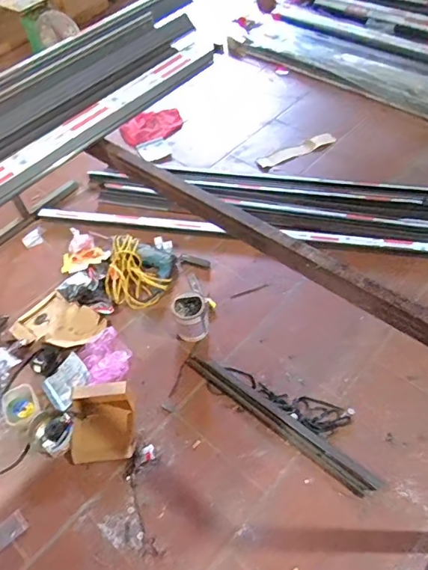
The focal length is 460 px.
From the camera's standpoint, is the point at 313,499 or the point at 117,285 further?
the point at 117,285

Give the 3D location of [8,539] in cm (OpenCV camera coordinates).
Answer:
(-62.0, 76.9, 137.9)

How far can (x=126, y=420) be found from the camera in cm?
157.2

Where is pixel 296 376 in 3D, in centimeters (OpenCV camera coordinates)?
(29.7, 32.9, 164.3)

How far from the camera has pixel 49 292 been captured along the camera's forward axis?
195.0cm

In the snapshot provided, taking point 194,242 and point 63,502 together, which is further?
point 194,242

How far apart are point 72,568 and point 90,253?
1192 millimetres

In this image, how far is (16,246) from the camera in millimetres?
2102

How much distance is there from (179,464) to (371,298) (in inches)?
37.35

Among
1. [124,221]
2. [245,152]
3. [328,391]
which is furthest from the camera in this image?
[245,152]

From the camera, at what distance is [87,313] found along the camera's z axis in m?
1.812

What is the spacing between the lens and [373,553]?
1252 millimetres

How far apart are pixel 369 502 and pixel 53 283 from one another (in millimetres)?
1452

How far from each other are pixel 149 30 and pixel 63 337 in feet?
3.626

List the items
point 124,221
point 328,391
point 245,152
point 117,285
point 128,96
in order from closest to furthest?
point 128,96, point 328,391, point 117,285, point 124,221, point 245,152

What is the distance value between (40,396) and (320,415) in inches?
38.84

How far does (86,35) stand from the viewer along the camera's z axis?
1.358 m

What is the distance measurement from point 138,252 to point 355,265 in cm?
91.8

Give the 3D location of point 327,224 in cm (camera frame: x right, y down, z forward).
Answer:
(51.7, -27.5, 208.6)

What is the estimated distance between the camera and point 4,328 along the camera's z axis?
184.5 centimetres

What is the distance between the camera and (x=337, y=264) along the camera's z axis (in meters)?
0.846

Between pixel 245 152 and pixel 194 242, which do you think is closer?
pixel 194 242

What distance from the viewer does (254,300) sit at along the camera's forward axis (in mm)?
1837
